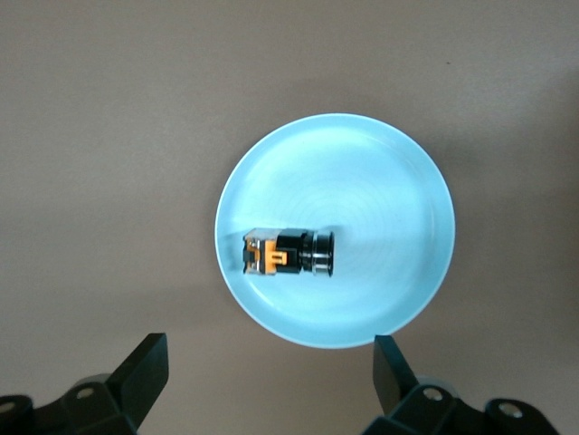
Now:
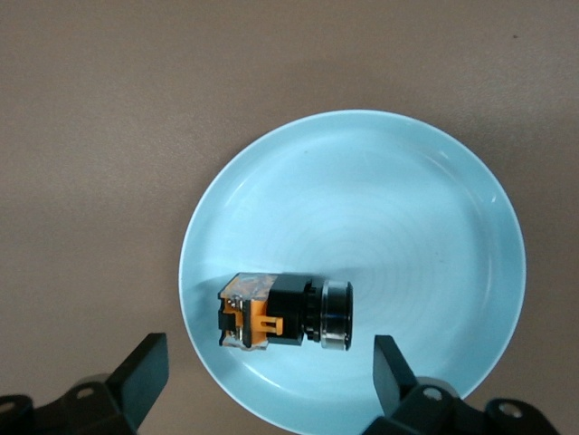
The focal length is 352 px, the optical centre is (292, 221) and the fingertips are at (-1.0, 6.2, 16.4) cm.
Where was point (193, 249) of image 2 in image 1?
[224, 209]
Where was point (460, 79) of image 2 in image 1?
[411, 93]
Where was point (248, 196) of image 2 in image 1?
[262, 173]
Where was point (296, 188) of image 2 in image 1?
[297, 168]
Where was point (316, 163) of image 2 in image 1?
[311, 150]
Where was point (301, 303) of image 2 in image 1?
[299, 243]
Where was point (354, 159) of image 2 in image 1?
[338, 148]
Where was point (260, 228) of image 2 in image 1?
[270, 196]
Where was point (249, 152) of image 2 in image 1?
[264, 142]
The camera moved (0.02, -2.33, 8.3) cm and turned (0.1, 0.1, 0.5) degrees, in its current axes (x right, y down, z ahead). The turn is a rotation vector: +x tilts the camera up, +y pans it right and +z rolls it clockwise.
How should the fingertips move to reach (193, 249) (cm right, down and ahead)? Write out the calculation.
Same point in image 1: (224, 209)
Lens distortion: small
Corrected for the turn = (224, 209) rotated by (-0.1, -0.1, -0.5) degrees = (223, 210)
Disparity in y = 210 − 249 = -39 px
Pixels from centre = 210 − 221 = -11 px
Depth = (focal length × move down − pixels from centre × move ahead) ÷ disparity = (352 × (-2.33) − (-11) × 8.3) ÷ (-39) = (-820.16 − (-91.3)) ÷ (-39) = -728.86 ÷ (-39) = 18.7 cm
Right of the camera = (x − centre x) × depth ÷ focal length = (193 − 292) × 18.7 ÷ 352 = -5.3 cm
Down from the camera = (y − centre y) × depth ÷ focal length = (249 − 221) × 18.7 ÷ 352 = 1.5 cm
Offset = (right, down, depth) − fingertips = (-5.3, 1.5, 18.7) − (-1.0, 6.2, 16.4) = (-4.3, -4.7, 2.3) cm
Between the fingers? no
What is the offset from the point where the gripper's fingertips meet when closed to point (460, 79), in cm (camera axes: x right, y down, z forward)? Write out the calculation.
Same point in image 1: (411, 93)
Lens distortion: small
Corrected for the turn = (411, 93) rotated by (-0.1, -0.1, -0.5) degrees = (409, 93)
Disparity in x = 409 − 460 = -51 px
Pixels from centre = 409 − 292 = 117 px
Depth = (focal length × move right − pixels from centre × move ahead) ÷ disparity = (352 × 0.02 − 117 × 8.3) ÷ (-51) = (7.04 − 971.1) ÷ (-51) = -964.06 ÷ (-51) = 18.9 cm
Right of the camera ≈ 9.2 cm
Down from the camera ≈ -7.7 cm
Offset = (right, down, depth) − fingertips = (9.2, -7.7, 18.9) − (-1.0, 6.2, 16.4) = (10.2, -13.9, 2.5) cm
Between the fingers? no
